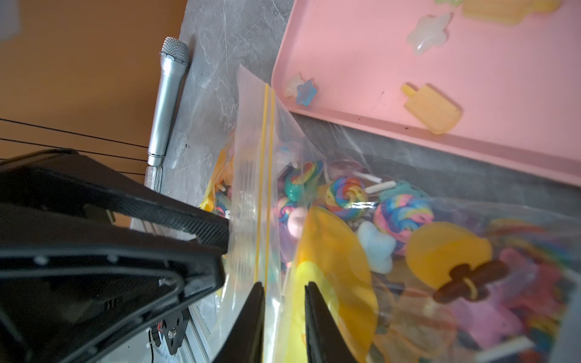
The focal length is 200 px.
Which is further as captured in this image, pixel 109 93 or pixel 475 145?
pixel 109 93

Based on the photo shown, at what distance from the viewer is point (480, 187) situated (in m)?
0.102

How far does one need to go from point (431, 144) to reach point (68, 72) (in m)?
0.615

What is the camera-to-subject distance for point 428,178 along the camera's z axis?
11.8cm

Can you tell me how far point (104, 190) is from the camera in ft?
0.277

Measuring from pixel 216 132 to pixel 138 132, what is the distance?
0.352m

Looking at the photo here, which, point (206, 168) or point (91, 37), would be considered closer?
point (206, 168)

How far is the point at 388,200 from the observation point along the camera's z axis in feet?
0.356

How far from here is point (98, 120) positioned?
46.0cm

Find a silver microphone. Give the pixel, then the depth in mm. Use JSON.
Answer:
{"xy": [168, 94], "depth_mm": 390}

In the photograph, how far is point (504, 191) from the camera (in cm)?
9.7

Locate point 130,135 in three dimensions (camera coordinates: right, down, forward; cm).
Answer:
(-38.1, -9.7, 50.7)

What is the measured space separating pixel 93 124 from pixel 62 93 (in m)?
0.069

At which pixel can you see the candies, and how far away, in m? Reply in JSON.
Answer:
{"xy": [345, 193], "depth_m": 0.121}

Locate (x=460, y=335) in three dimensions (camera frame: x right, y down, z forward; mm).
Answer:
(67, 56, 77)

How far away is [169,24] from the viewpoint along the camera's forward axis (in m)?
0.468

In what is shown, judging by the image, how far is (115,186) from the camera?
86 millimetres

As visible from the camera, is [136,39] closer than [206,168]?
No
